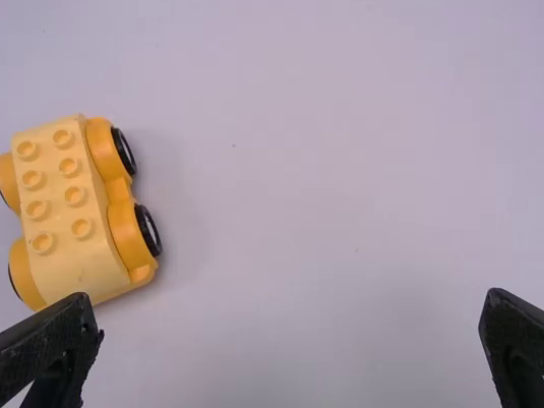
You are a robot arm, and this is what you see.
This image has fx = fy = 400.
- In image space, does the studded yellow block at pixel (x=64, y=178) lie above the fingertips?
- Yes.
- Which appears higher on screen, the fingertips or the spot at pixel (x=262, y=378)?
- In the photo, the fingertips appear higher than the spot at pixel (x=262, y=378).
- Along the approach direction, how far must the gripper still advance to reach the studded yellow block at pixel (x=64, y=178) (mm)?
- That'd be 87 millimetres.
